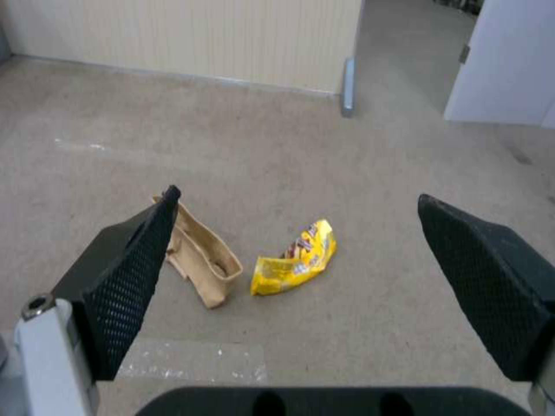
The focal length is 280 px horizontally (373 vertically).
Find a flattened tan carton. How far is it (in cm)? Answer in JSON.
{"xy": [200, 255], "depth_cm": 48.3}
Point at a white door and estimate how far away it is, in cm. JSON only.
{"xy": [509, 58], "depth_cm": 97.3}
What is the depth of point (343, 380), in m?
0.427
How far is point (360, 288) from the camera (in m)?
0.536
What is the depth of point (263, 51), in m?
1.020
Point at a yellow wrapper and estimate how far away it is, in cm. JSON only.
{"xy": [298, 259], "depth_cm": 53.0}
